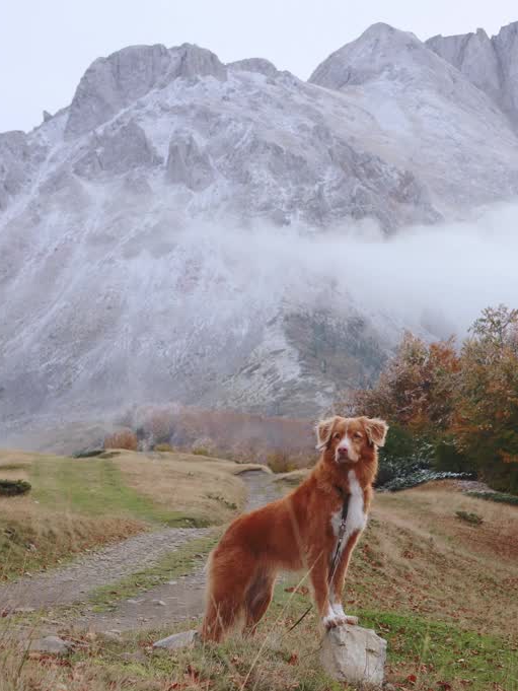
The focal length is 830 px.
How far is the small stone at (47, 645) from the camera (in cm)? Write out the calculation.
Endpoints: (28, 644), (73, 647)
Real size ≈ 35.1 cm
Apparent size = sqrt((73 - 28)^2 + (647 - 644)^2) = 45 px
Depth = focal length * real size / apparent size = 830 * 35.1 / 45 = 647.4 cm
